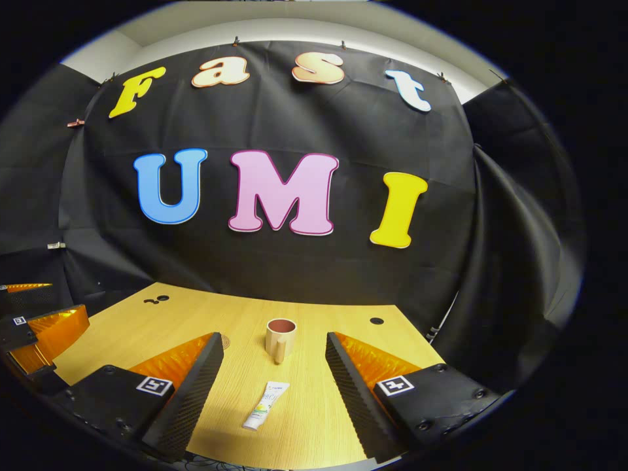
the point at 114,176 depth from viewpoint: 0.558 metres
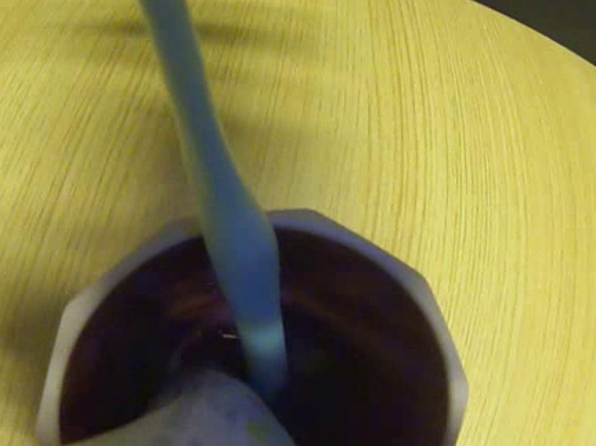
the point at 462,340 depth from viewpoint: 0.196 metres
